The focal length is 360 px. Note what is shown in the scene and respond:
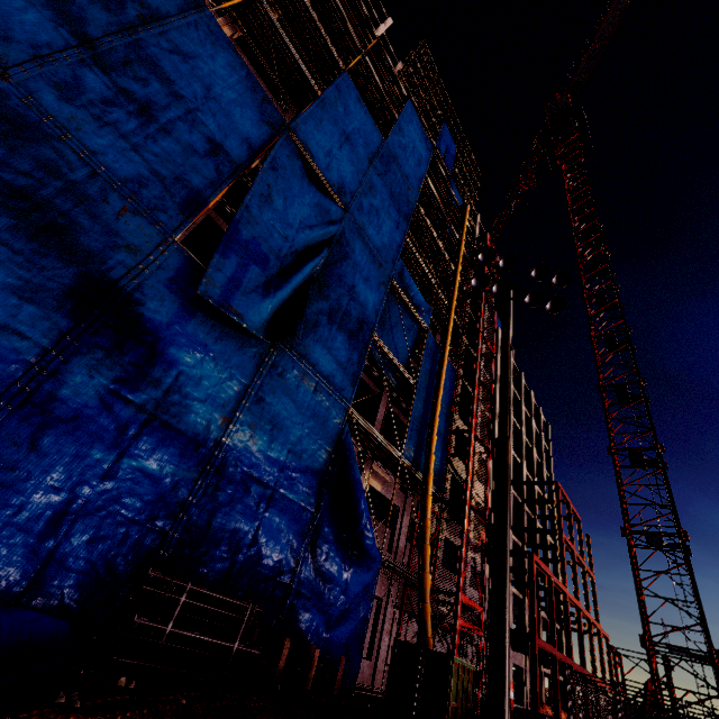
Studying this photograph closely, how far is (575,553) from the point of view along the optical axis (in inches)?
1180

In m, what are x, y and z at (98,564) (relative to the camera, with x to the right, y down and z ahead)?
(-4.97, 3.90, 6.84)

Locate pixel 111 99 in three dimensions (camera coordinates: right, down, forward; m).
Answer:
(-6.07, -6.37, 8.80)

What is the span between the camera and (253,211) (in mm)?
11367

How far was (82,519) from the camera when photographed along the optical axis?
6789 mm

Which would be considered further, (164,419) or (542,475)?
(542,475)

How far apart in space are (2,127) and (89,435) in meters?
6.23

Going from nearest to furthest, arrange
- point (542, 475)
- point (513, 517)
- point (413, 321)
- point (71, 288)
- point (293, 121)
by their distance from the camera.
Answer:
point (71, 288), point (293, 121), point (413, 321), point (513, 517), point (542, 475)

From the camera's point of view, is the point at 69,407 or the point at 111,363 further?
the point at 111,363

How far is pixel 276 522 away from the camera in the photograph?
1014 cm

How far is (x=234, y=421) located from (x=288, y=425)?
190cm

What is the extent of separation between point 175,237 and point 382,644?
56.5ft

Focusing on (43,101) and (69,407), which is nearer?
(69,407)

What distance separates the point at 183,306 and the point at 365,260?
9.49m

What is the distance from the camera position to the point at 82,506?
6828 millimetres

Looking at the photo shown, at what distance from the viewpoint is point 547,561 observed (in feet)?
112

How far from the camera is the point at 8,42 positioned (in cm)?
735

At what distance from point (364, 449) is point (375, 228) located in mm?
10951

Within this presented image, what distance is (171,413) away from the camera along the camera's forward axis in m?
8.45

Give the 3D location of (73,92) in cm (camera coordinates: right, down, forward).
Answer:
(-647, -604, 814)

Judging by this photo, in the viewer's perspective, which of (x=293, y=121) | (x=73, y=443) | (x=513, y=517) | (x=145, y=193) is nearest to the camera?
(x=73, y=443)

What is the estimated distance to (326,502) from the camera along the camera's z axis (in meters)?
11.7

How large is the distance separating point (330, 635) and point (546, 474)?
141 ft
